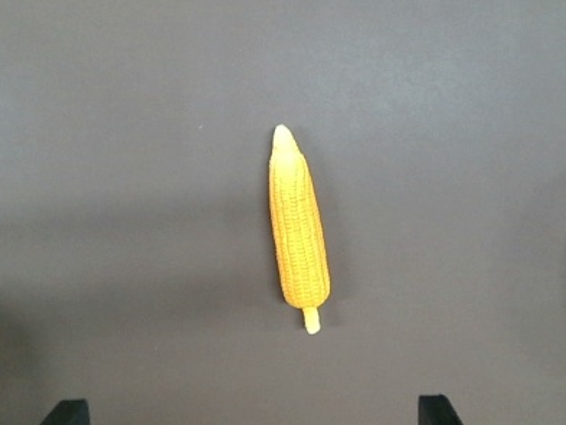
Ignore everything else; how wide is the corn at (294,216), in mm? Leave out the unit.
47
